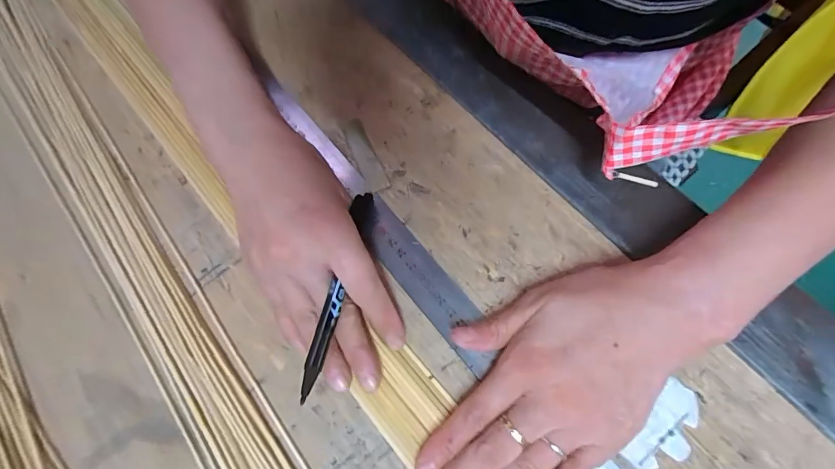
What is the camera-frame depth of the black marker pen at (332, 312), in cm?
23.4
